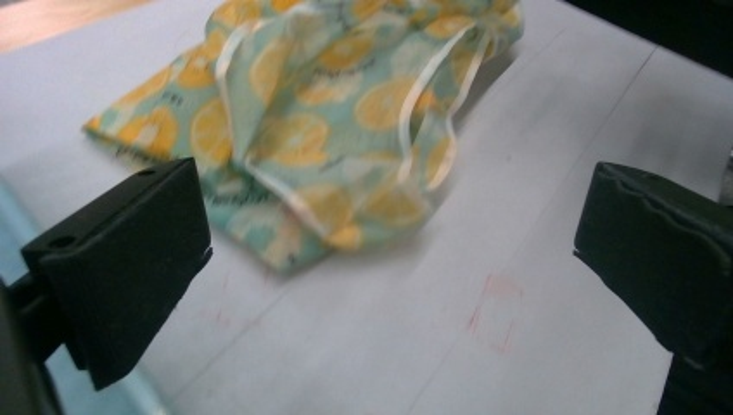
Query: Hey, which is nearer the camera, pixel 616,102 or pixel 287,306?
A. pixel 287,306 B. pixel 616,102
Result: A
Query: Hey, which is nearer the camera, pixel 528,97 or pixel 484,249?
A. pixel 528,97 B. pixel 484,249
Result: B
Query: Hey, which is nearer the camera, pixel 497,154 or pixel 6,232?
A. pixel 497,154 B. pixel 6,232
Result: B
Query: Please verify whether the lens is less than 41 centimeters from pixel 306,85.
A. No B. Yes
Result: B
